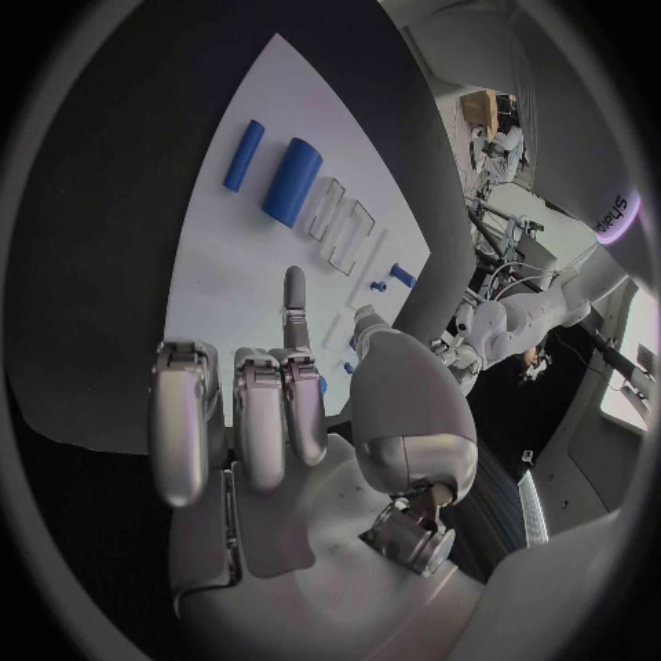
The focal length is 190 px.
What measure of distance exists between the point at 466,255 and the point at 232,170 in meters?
0.63

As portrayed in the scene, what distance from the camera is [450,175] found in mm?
274

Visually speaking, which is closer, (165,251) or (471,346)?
(165,251)

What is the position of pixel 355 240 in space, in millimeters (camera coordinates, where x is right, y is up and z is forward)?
(36, 87, 211)

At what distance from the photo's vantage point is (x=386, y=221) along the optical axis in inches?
9.51

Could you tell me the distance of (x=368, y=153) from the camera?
18.1 centimetres

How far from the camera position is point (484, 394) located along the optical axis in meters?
1.91

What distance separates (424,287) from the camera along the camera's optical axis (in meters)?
0.40

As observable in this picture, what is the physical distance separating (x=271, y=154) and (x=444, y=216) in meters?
0.36

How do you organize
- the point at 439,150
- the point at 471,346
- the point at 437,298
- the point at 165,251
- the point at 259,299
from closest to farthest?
1. the point at 165,251
2. the point at 259,299
3. the point at 439,150
4. the point at 471,346
5. the point at 437,298

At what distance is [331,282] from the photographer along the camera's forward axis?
24.3cm

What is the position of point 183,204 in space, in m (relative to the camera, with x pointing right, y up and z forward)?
(-0.124, 0.088, 0.118)

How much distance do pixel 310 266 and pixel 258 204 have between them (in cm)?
8.4

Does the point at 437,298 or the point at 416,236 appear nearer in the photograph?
the point at 416,236

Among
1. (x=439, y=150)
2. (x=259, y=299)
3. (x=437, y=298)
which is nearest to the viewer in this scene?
(x=259, y=299)

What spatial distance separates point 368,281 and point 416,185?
15.4 centimetres

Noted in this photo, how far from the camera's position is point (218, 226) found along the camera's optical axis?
14.2 cm

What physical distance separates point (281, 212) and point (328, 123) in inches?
3.86

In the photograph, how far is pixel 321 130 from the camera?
0.14 meters

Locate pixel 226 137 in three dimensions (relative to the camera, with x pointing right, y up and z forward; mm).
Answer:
(-83, 129, 109)

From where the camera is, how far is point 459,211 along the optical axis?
34.3 centimetres

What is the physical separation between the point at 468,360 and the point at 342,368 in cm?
25.6
